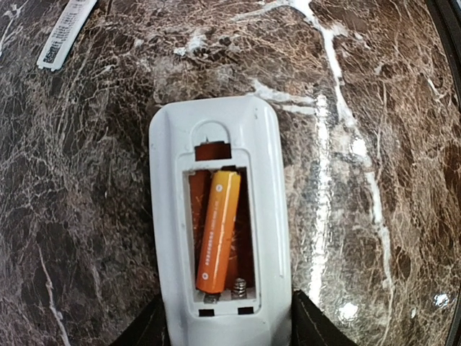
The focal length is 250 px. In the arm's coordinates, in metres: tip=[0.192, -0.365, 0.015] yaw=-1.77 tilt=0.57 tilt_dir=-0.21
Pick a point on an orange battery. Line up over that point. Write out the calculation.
Orange battery: pixel (221, 212)
Going straight down, the gripper lands at: (230, 305)
Gap right in the image ≈ -0.003 m
Gap up in the image ≈ 0.039 m
Image right, in the arm's axes = (cos(yaw), sin(yaw)) = (cos(-1.77), sin(-1.77)) = (-0.198, -0.980)
Image up, in the arm's axes = (-sin(yaw), cos(yaw)) = (0.980, -0.198)
Move = gap right · image right + gap up · image up = -0.003 · (-0.198, -0.980) + 0.039 · (0.980, -0.198) = (0.039, -0.005) m
Target = tip + move = (0.192, -0.365) + (0.039, -0.005) = (0.231, -0.370) m
Length of the move = √(0.039² + (-0.005)²) = 0.039 m
Lined up to begin with (within 0.02 m)? 0.039 ≥ 0.02, so no
